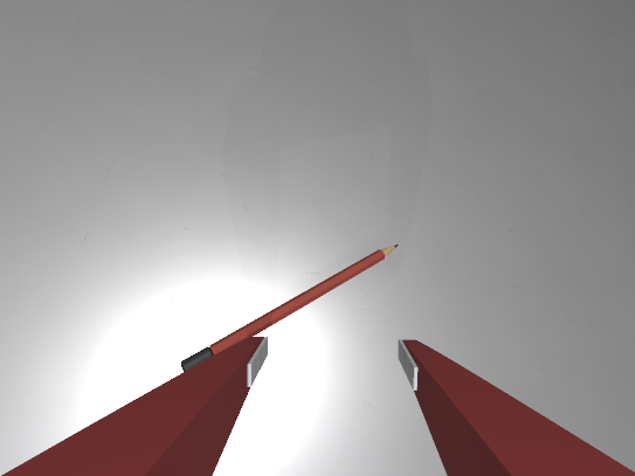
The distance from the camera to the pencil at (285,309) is 168 millimetres.
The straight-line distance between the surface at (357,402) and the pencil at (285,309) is 65 millimetres.
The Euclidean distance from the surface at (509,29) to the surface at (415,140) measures 304 millimetres.
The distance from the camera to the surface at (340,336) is 176 millimetres.
